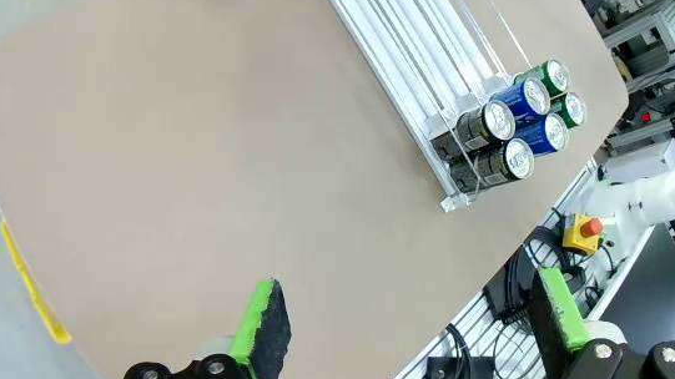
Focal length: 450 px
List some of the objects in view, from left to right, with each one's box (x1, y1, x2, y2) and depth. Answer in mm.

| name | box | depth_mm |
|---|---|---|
| blue soda can | [490, 77, 550, 122] | 562 |
| green soda can | [514, 59, 569, 98] | 605 |
| blue soda can | [515, 115, 569, 156] | 566 |
| green soda can | [550, 92, 586, 128] | 608 |
| yellow emergency stop box | [563, 213, 603, 256] | 899 |

